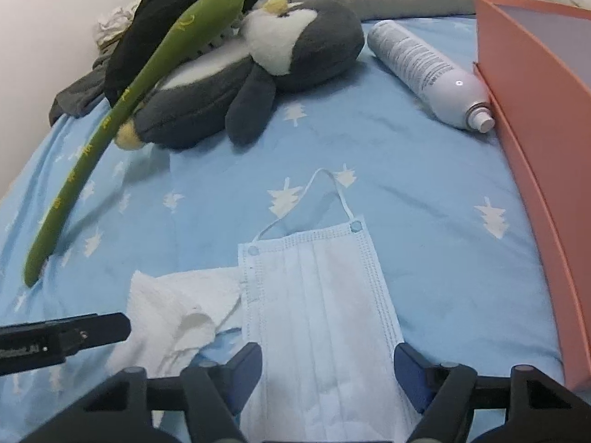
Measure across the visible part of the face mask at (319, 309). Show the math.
Physical size ≈ 9.8 cm
Endpoints: (243, 311), (393, 309)
Size in the image = √((393 - 243)² + (311 - 309)²) = 150 px
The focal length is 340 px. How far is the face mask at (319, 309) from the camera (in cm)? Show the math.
Depth = focal length × physical size / size in the image = 340 × 9.8 / 150 = 22.2 cm
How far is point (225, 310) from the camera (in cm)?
22.3
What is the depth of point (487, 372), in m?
0.170
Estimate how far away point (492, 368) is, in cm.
17.1
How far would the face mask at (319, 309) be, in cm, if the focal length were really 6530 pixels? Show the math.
Depth = focal length × physical size / size in the image = 6530 × 9.8 / 150 = 426.6 cm
